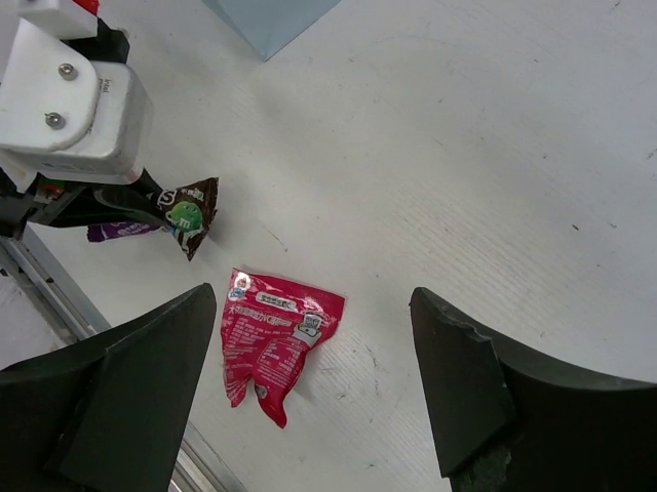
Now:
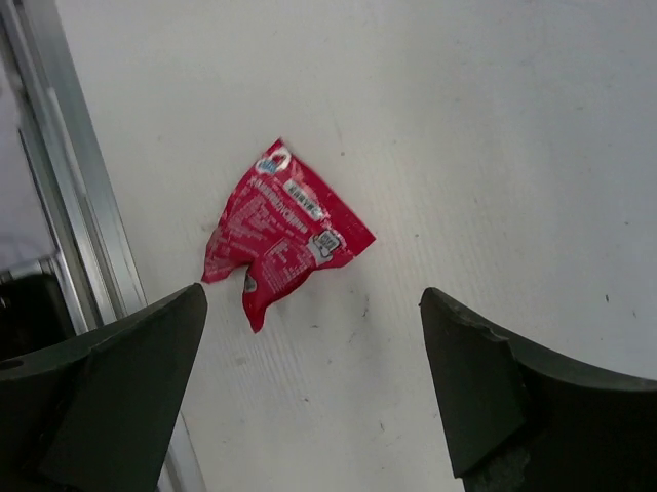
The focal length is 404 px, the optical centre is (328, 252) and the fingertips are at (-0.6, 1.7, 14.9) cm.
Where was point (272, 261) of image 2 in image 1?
[266, 363]
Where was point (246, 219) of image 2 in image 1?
[238, 341]
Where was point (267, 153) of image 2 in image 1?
[232, 284]
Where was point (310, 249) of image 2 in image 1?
[297, 336]
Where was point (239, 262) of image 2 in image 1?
[246, 377]
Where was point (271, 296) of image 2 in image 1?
[282, 391]
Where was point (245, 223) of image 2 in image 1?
[238, 345]
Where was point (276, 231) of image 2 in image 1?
[265, 337]
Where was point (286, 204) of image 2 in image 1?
[266, 312]
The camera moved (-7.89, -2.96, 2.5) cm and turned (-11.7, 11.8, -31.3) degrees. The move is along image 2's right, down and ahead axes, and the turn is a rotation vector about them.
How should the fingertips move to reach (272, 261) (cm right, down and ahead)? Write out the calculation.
In image 1: (266, 363)
Lens distortion: small
Corrected for the turn = (266, 363) rotated by (11.7, -11.8, 31.3) degrees = (154, 213)
Disparity in x = 154 - 272 = -118 px
Pixels from centre = 154 - 328 = -174 px
Depth = (focal length * move right - pixels from centre * move ahead) / disparity = (404 * (-7.89) - (-174) * 2.5) / (-118) = (-3187.56 - (-435)) / (-118) = -2752.56 / (-118) = 23.3 cm
Right of the camera = (x - centre x) * depth / focal length = (272 - 328) * 23.3 / 404 = -3.2 cm
Down from the camera = (y - centre y) * depth / focal length = (261 - 252) * 23.3 / 404 = 0.5 cm
Offset = (right, down, depth) - fingertips = (-3.2, 0.5, 23.3) - (-0.6, 1.7, 14.9) = (-2.6, -1.2, 8.4) cm
Between the fingers? no
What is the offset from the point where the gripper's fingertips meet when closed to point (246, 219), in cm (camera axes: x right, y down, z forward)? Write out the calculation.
In image 1: (238, 341)
Lens distortion: small
Corrected for the turn = (238, 341) rotated by (11.7, -11.8, 31.3) degrees = (137, 178)
Disparity in x = 137 - 246 = -109 px
Pixels from centre = 137 - 328 = -191 px
Depth = (focal length * move right - pixels from centre * move ahead) / disparity = (404 * (-7.89) - (-191) * 2.5) / (-109) = (-3187.56 - (-477.5)) / (-109) = -2710.06 / (-109) = 24.9 cm
Right of the camera = (x - centre x) * depth / focal length = (246 - 328) * 24.9 / 404 = -5.1 cm
Down from the camera = (y - centre y) * depth / focal length = (219 - 252) * 24.9 / 404 = -2.0 cm
Offset = (right, down, depth) - fingertips = (-5.1, -2.0, 24.9) - (-0.6, 1.7, 14.9) = (-4.5, -3.7, 10.0) cm
Between the fingers? no
